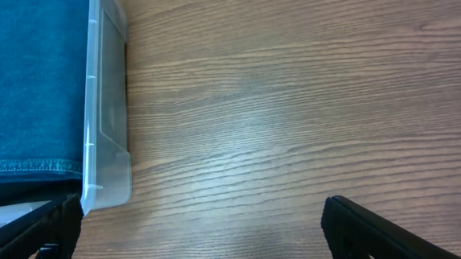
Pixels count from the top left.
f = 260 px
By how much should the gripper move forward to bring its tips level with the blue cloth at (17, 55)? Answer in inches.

10 inches

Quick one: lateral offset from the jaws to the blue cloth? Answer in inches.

10 inches to the left

